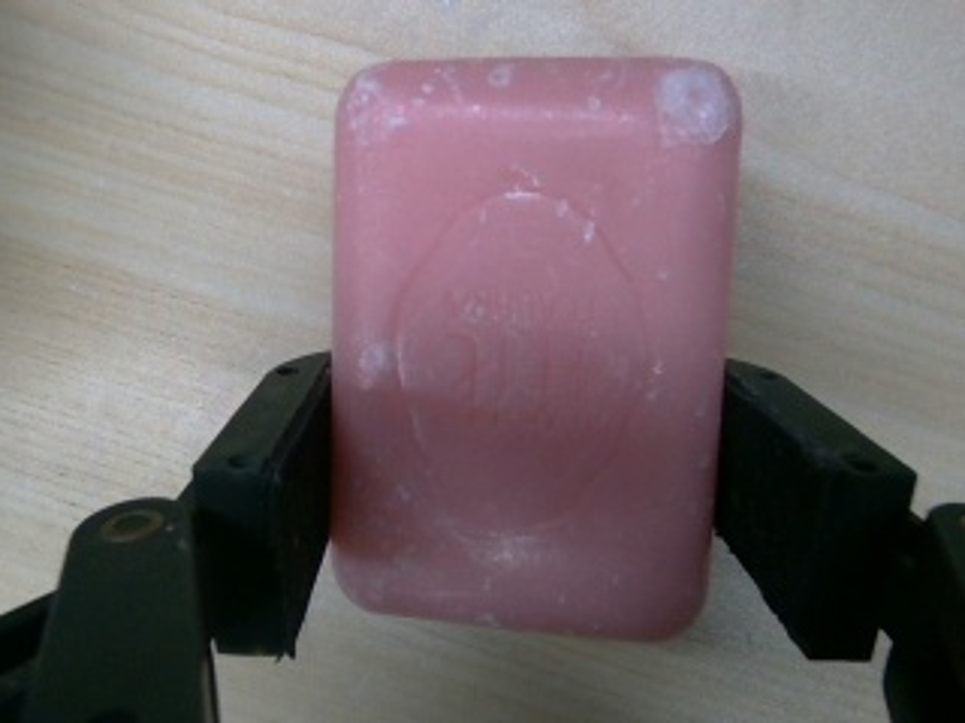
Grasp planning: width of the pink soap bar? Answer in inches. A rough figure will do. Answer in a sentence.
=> I'd estimate 2 inches.
